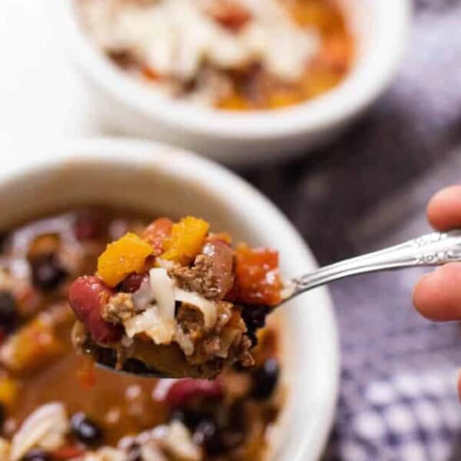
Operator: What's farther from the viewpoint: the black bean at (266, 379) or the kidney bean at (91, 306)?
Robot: black bean
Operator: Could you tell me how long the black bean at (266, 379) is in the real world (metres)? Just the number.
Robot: 0.012
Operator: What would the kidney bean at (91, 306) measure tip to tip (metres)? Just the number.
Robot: 0.017
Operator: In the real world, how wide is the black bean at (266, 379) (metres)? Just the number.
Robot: 0.007
